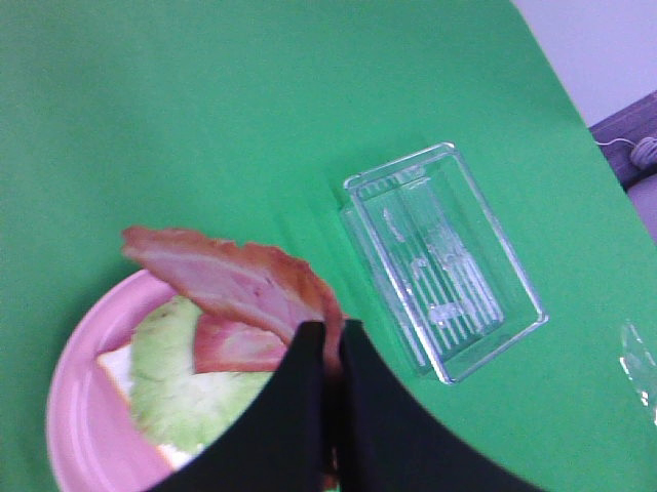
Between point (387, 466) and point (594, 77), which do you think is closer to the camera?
point (387, 466)

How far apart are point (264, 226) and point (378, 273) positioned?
0.375 feet

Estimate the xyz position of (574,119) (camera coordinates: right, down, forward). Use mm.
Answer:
(325, -137, 670)

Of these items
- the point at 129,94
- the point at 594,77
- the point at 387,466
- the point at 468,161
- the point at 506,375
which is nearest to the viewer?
the point at 387,466

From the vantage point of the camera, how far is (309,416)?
7.8 cm

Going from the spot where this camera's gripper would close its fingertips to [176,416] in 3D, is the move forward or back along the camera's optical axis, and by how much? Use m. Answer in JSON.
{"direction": "forward", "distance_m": 0.217}

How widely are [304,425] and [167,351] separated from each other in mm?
299

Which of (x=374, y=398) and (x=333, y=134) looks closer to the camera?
(x=374, y=398)

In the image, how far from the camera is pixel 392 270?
45.4cm

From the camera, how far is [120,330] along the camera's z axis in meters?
0.359

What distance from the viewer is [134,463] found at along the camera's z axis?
13.09 inches

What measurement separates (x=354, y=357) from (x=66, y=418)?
1.024 feet

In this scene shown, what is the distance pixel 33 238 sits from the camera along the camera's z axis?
1.200 feet

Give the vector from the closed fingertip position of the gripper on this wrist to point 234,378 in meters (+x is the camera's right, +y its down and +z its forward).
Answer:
(-0.065, 0.078, 0.239)

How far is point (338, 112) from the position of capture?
0.514 metres

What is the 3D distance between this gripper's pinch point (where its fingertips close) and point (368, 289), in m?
0.348

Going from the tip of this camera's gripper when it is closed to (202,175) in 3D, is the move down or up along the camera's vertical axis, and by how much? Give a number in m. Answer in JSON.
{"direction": "up", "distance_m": 0.073}

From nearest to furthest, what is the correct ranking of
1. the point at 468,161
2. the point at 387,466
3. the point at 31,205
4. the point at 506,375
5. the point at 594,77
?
the point at 387,466, the point at 31,205, the point at 506,375, the point at 468,161, the point at 594,77

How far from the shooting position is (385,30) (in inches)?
22.80

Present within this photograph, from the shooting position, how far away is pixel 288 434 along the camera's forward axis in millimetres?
73

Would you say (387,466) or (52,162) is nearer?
(387,466)

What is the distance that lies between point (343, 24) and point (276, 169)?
202mm

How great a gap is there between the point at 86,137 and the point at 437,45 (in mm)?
407

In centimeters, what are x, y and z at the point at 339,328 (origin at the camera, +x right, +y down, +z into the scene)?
(0.3, 2.3, 11.1)

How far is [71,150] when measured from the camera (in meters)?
0.395

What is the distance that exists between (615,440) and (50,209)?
57.6 cm

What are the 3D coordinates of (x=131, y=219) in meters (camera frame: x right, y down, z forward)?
(-0.152, -0.003, 0.398)
